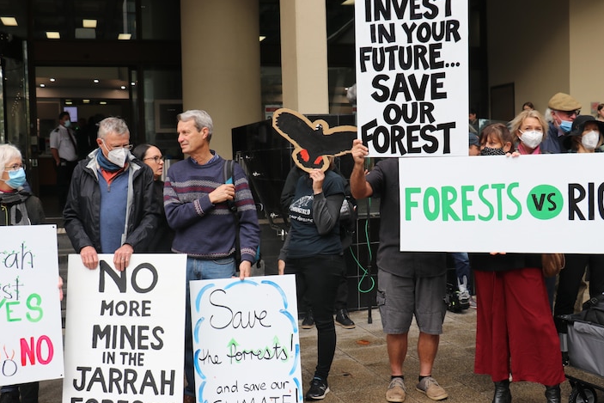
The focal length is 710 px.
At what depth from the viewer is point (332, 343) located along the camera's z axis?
4.96 meters

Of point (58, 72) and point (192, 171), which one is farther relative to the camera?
point (58, 72)

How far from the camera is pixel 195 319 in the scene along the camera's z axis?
447 centimetres

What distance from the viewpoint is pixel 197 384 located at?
4413mm

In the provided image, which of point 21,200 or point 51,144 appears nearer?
point 21,200

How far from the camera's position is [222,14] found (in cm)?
1178

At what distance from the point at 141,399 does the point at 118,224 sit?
113 centimetres

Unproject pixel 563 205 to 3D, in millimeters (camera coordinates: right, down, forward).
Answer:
(1595, 26, 4318)

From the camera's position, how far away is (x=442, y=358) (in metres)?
5.87

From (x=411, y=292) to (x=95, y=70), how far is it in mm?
10815

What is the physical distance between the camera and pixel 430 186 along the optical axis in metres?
4.57

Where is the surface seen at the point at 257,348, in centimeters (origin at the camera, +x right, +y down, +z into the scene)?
(-28, 93, 448)

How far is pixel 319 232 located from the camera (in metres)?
4.99

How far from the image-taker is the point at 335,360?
5.91m

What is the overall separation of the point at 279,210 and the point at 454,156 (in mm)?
3494

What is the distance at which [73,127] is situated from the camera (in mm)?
15362

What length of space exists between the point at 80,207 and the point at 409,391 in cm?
261

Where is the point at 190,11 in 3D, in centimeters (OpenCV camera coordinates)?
(-186, -316, 1190)

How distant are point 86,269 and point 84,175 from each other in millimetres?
651

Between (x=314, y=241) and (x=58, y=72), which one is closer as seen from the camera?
(x=314, y=241)

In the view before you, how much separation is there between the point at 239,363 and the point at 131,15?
11.0 metres
